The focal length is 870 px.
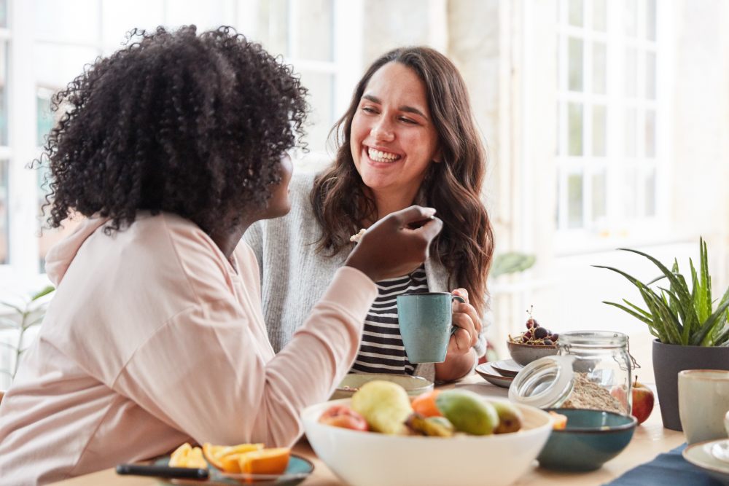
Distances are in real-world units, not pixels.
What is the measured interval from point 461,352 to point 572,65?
3921 millimetres

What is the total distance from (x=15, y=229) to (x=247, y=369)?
7.09 ft

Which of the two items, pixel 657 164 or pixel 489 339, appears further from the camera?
pixel 657 164

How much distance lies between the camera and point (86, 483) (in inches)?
42.8

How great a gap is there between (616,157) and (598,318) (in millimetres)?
1182

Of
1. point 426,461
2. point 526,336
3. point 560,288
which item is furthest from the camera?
point 560,288

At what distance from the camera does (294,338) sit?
1.18 meters

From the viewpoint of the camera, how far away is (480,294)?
2.13 meters

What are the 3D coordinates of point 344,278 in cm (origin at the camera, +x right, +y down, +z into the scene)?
(-3, 5, 121)

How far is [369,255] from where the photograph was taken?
1235mm

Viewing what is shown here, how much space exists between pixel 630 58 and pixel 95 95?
527 cm

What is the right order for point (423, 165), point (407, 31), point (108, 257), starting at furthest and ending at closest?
point (407, 31) > point (423, 165) > point (108, 257)

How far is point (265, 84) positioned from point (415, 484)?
653mm

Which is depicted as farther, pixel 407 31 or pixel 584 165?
pixel 584 165

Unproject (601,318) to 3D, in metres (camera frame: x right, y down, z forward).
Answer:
(1.42, 0.45, 5.26)

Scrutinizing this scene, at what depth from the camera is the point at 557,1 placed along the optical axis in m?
5.09

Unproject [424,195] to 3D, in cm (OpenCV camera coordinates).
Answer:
(15, -12, 224)

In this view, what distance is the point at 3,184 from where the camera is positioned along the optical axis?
2.99 m

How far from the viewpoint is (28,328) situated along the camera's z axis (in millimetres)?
2840

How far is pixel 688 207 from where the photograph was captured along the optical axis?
20.5 ft

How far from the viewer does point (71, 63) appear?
3125 millimetres

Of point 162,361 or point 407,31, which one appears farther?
point 407,31

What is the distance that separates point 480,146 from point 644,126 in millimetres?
4137
